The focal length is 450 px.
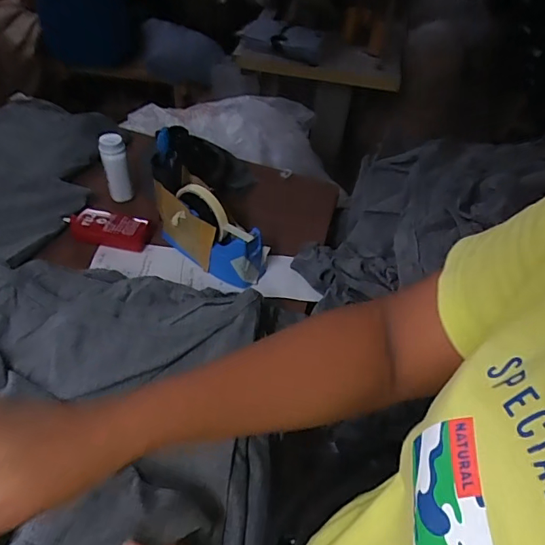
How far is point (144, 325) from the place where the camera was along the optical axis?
471 mm

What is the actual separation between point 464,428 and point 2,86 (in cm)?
206.3

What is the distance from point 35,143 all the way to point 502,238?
2.430 ft

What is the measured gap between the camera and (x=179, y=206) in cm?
60.1

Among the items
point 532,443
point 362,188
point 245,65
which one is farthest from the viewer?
point 245,65

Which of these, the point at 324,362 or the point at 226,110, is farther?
the point at 226,110

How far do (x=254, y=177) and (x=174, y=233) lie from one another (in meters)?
0.193

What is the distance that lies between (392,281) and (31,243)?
47.3cm

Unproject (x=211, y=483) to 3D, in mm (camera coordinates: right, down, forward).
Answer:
(-53, 184, 394)

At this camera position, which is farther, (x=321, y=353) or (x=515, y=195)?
(x=515, y=195)

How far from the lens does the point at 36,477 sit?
8.53 inches

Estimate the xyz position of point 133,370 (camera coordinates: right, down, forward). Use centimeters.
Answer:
(-13.4, 9.4, 43.4)

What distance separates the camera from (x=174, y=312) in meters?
0.484

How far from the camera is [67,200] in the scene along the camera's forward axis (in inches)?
25.89

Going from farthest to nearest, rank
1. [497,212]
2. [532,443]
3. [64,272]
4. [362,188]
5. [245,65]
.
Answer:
[245,65] > [362,188] > [497,212] > [64,272] > [532,443]

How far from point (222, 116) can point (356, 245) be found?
51.6cm

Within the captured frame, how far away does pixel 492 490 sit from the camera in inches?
6.80

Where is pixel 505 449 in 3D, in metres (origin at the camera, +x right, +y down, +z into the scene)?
(0.093, 0.070, 0.180)

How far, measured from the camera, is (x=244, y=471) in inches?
15.66

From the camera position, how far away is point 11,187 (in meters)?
0.664

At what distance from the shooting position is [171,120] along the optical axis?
3.071ft

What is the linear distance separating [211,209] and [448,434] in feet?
1.474

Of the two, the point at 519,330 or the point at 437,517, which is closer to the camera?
the point at 437,517
